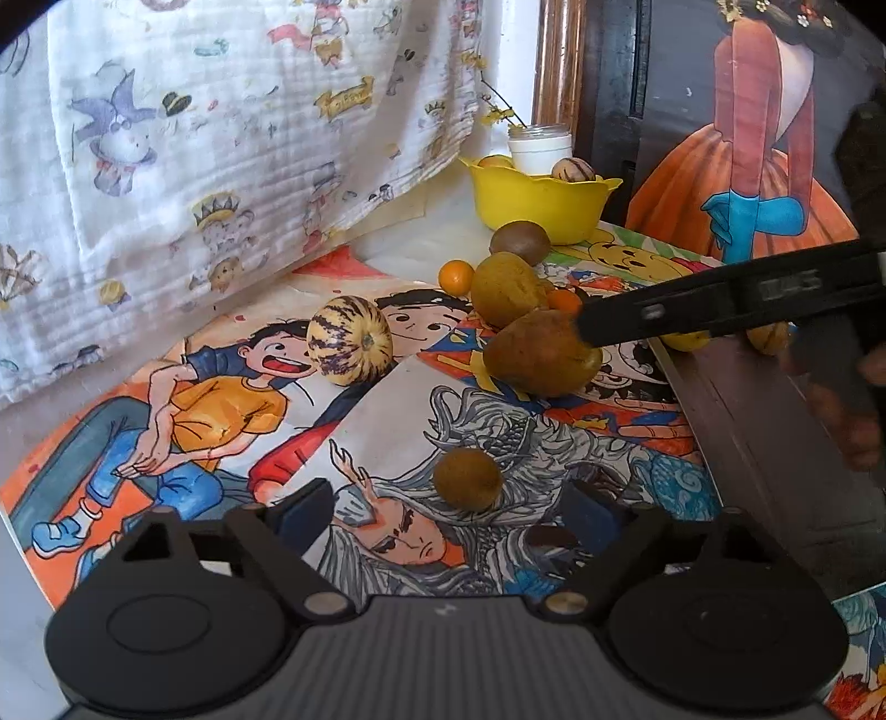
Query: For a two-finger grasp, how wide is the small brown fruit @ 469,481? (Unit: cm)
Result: roughly 3.0 centimetres
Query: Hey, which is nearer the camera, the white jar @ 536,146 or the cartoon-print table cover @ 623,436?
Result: the cartoon-print table cover
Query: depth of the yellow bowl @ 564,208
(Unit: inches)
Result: roughly 17.3 inches
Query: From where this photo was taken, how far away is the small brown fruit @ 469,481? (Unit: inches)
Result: roughly 6.5 inches
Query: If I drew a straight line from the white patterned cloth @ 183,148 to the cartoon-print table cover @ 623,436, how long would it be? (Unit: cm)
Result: roughly 29.6 centimetres
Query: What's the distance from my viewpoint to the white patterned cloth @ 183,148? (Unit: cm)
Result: roughly 16.1 centimetres
